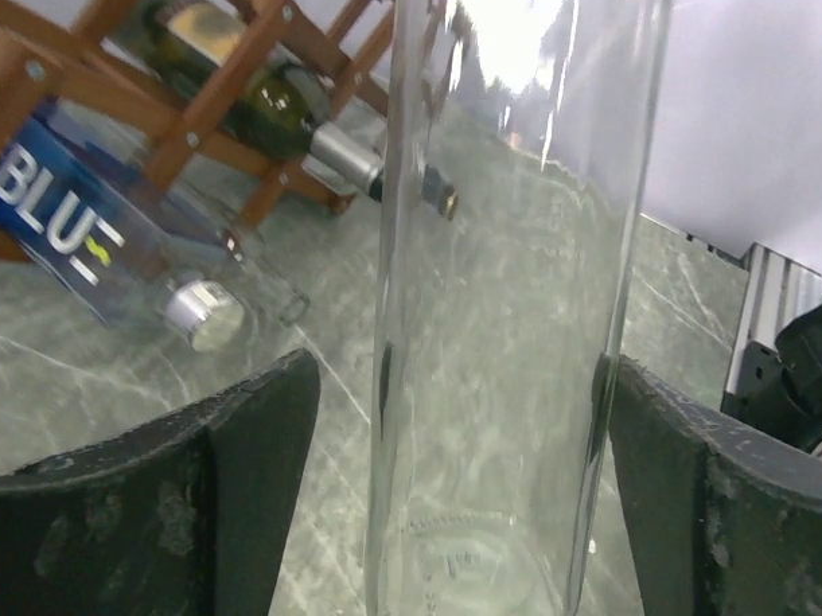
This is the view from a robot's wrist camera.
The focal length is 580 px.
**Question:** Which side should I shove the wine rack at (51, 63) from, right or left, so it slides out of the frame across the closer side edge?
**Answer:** Right

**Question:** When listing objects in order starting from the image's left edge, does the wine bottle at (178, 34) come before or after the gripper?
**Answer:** Before

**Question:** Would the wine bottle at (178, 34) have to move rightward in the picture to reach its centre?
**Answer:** Yes

